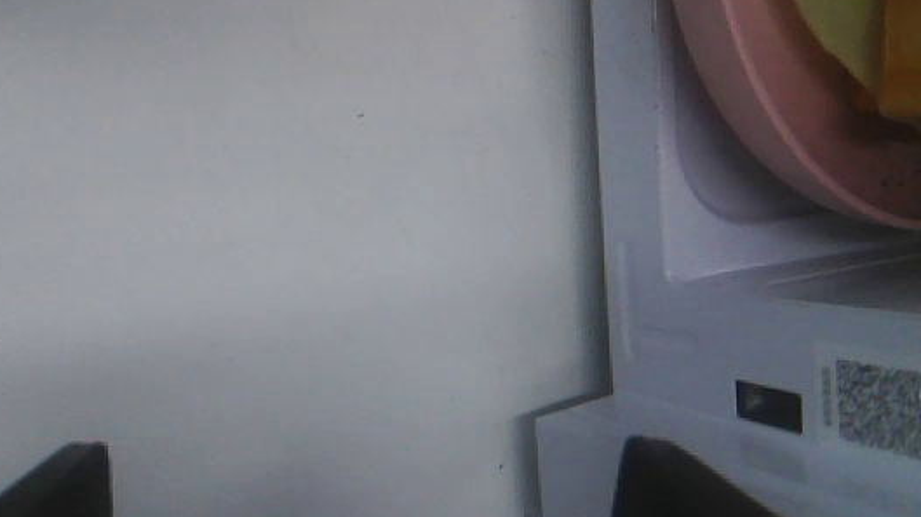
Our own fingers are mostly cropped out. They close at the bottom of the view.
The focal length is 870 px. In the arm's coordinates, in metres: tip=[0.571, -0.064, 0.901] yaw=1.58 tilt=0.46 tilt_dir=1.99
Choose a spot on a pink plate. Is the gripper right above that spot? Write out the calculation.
Pink plate: pixel (772, 115)
Where the gripper would land: (136, 293)
Offset right in the picture ≈ 0.159 m
Offset up in the picture ≈ 0.055 m
Picture right, in the arm's axes = (cos(yaw), sin(yaw)) = (cos(1.58), sin(1.58)) = (-0.009, 1.000)
Picture up, in the arm's axes = (-sin(yaw), cos(yaw)) = (-1.000, -0.009)
Move = offset right * picture right + offset up * picture up = 0.159 * (-0.009, 1.000) + 0.055 * (-1.000, -0.009) = (-0.056, 0.159) m
Target = tip + move = (0.571, -0.064) + (-0.056, 0.159) = (0.515, 0.095) m
Distance to move = sqrt((-0.056)^2 + 0.159^2) = 0.169 m
Lined up (within 0.02 m)? 0.169 >= 0.02, so no
